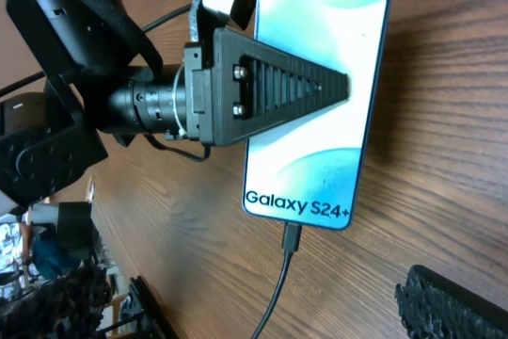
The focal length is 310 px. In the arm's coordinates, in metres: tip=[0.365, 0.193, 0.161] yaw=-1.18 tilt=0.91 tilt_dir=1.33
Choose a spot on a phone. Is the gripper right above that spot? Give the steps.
Phone: at (306, 154)
Going straight down, the gripper lands at: (436, 228)
Error right in the image: about -0.049 m
Error up in the image: about 0.048 m
Image right, in the arm's axes = (cos(yaw), sin(yaw)) = (cos(-1.18), sin(-1.18)) = (0.381, -0.925)
Image up, in the arm's axes = (-sin(yaw), cos(yaw)) = (0.925, 0.381)
Move = error right * image right + error up * image up = -0.049 * (0.381, -0.925) + 0.048 * (0.925, 0.381) = (0.026, 0.064) m
Goal = tip + move = (0.365, 0.193) + (0.026, 0.064) = (0.391, 0.257) m
Length of the move = sqrt(0.026^2 + 0.064^2) = 0.069 m
Lined up (within 0.02 m)? 0.069 >= 0.02, so no
